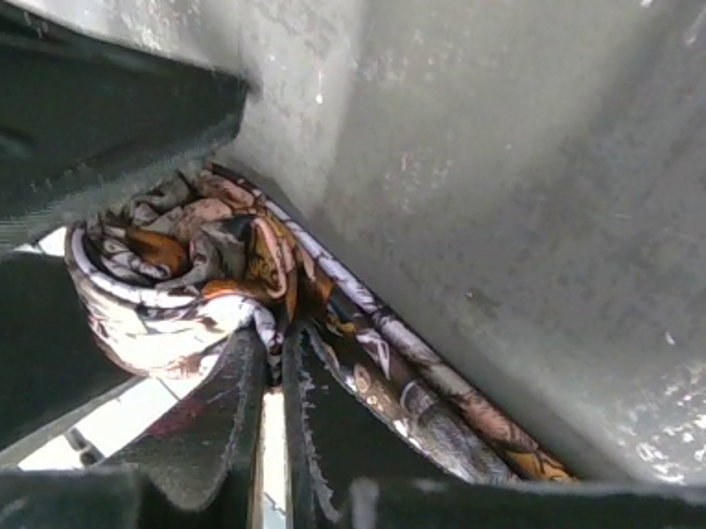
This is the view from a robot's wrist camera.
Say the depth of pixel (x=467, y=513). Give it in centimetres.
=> approximately 3.4 centimetres
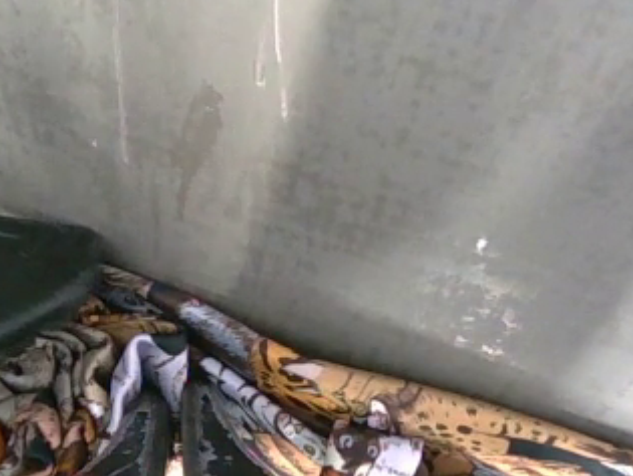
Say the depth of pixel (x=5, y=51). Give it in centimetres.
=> approximately 10.3 centimetres
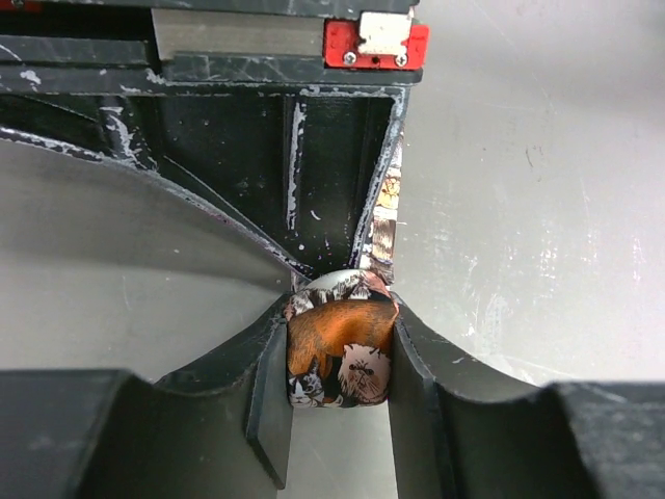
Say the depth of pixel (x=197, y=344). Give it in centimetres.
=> approximately 14.2 centimetres
